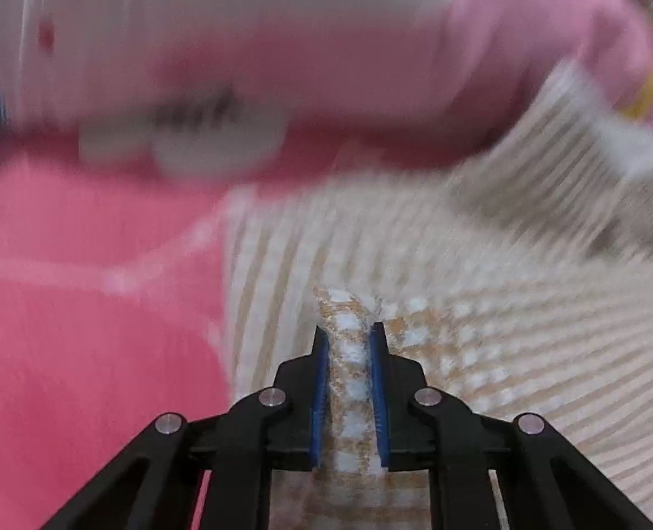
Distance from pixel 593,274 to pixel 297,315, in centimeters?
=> I'd say 20.7cm.
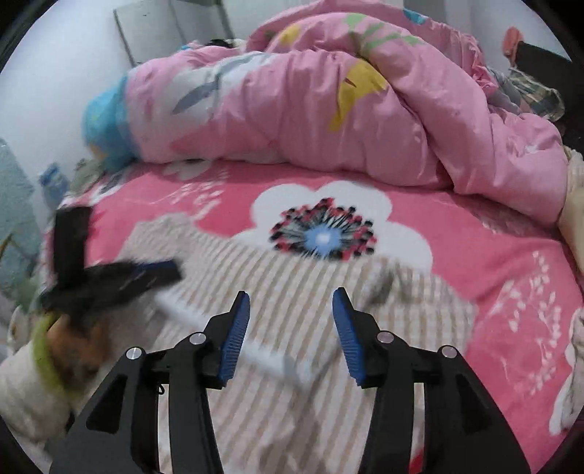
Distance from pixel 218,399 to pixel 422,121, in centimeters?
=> I'd say 38.8cm.
